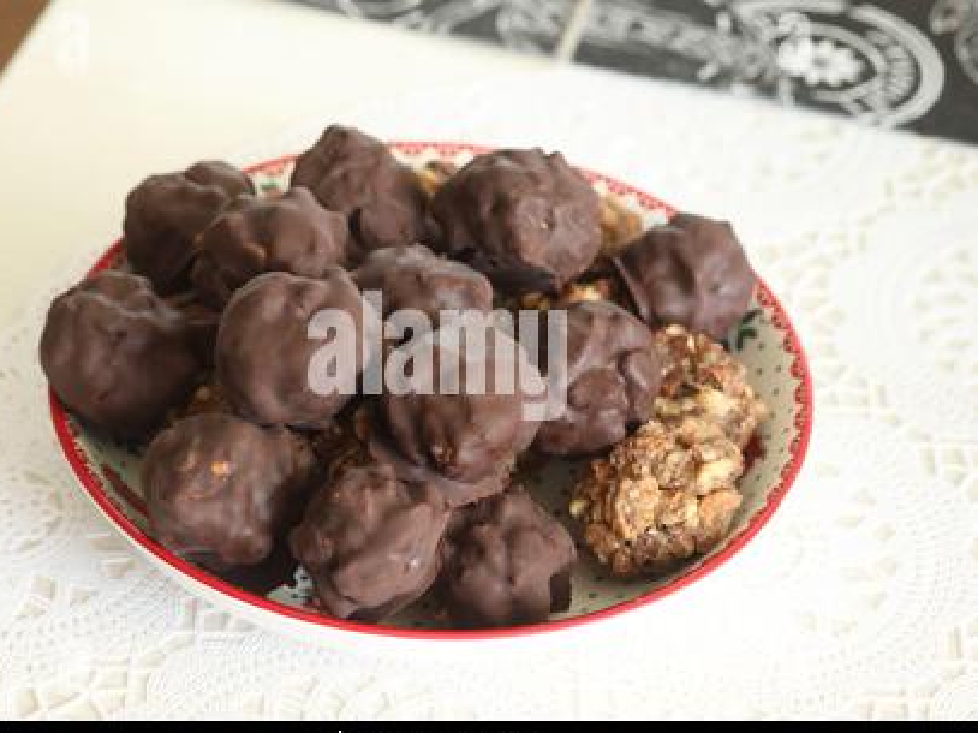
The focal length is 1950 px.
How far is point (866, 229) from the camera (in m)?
0.63
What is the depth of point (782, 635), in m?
0.51
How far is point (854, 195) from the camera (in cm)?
64.7
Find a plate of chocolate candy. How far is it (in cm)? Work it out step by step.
Pixel: (424, 457)
Edges: (42, 364), (806, 414)
Size in the image = √((806 - 42)² + (414 - 364)²) = 766 px
True size ≈ 19.3 cm
Depth = focal length × true size / size in the image = 1950 × 19.3 / 766 = 49.1 cm
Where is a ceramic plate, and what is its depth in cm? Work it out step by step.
Pixel: (549, 489)
Edges: (116, 525), (808, 424)
Size in the image = √((808 - 116)² + (525 - 424)²) = 699 px
True size ≈ 18.0 cm
Depth = focal length × true size / size in the image = 1950 × 18.0 / 699 = 50.2 cm
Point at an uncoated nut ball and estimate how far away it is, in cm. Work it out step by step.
Pixel: (659, 496)
Edges: (589, 546), (734, 445)
Size in the image = √((734 - 589)² + (546 - 445)²) = 177 px
True size ≈ 4.4 cm
Depth = focal length × true size / size in the image = 1950 × 4.4 / 177 = 48.5 cm
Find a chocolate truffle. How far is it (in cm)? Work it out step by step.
Pixel: (460, 419)
Edges: (402, 474), (525, 359)
Size in the image = √((525 - 402)² + (474 - 359)²) = 168 px
True size ≈ 3.9 cm
Depth = focal length × true size / size in the image = 1950 × 3.9 / 168 = 45.3 cm
